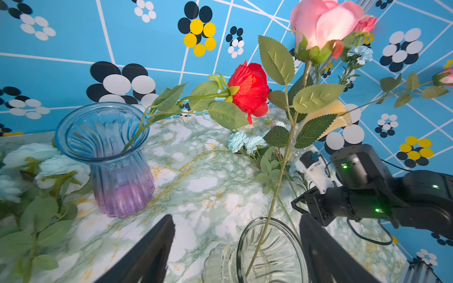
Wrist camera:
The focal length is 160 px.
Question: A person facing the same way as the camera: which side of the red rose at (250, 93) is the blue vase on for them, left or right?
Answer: Left.

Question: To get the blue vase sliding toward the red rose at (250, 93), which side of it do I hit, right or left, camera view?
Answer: Left.

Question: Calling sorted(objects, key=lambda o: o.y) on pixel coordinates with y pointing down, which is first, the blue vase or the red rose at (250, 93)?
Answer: The red rose.

